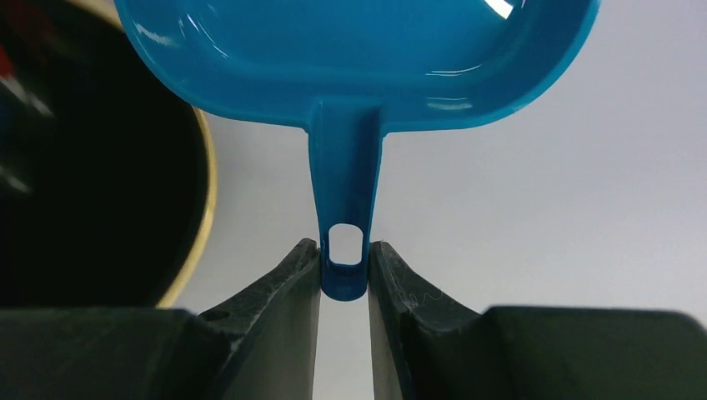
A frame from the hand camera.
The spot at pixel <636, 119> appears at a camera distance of 29.5 cm.
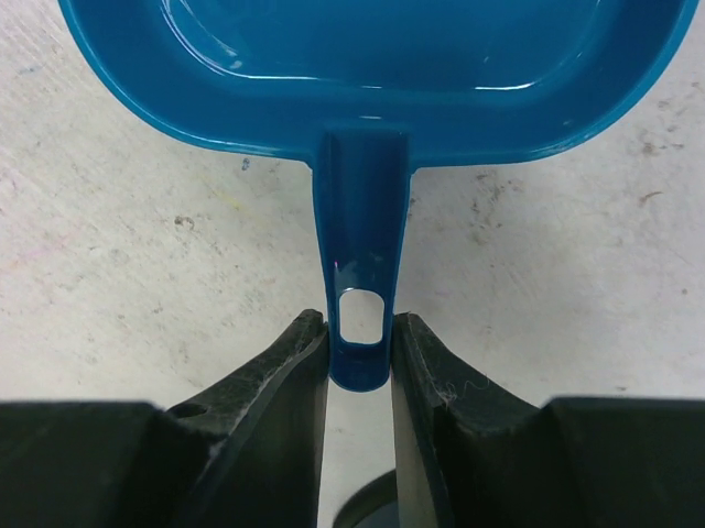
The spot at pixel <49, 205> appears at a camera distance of 15.6 cm.
